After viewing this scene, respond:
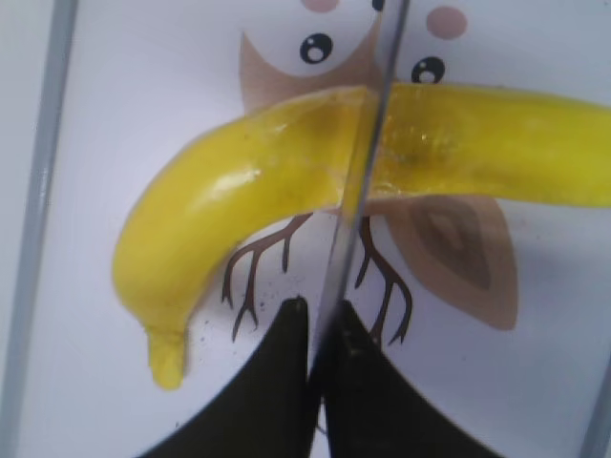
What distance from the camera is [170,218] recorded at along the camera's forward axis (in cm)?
13.5

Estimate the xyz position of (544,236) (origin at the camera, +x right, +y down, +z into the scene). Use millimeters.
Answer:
(82, 7, 163)

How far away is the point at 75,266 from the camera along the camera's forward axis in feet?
0.56

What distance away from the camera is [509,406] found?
17.2cm

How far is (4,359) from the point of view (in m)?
0.18

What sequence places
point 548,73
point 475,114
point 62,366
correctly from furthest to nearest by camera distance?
point 62,366, point 548,73, point 475,114

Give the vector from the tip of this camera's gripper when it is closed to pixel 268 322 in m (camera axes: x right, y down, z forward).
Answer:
(-0.017, 0.007, 0.051)

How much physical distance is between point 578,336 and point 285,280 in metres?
0.11

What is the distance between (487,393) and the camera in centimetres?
17.2

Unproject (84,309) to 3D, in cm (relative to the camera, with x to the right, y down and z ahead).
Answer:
(-8.2, 3.5, 17.4)

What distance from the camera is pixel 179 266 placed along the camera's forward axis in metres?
0.14

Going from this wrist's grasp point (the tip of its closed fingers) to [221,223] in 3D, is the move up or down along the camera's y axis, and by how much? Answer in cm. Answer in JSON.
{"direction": "up", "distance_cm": 3.0}

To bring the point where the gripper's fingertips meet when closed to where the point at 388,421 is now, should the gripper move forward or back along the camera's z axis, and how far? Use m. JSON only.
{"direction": "back", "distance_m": 0.050}

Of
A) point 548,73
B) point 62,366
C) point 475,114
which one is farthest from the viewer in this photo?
point 62,366

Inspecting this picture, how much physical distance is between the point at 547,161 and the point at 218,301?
0.12 metres

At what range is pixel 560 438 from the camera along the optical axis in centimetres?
17.3

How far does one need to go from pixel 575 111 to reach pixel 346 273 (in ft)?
0.28

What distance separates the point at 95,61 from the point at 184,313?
92 mm

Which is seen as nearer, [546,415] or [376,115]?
[376,115]

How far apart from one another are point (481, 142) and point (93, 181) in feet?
0.43

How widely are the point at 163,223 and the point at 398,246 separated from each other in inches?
3.14

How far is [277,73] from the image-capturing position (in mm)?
160

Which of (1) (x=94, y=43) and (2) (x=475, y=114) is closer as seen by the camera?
(2) (x=475, y=114)

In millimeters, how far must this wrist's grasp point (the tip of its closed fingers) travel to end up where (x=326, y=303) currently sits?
49

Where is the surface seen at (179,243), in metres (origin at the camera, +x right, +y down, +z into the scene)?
(-0.037, 0.008, 0.137)

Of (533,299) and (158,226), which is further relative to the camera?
(533,299)

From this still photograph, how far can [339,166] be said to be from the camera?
0.430 feet
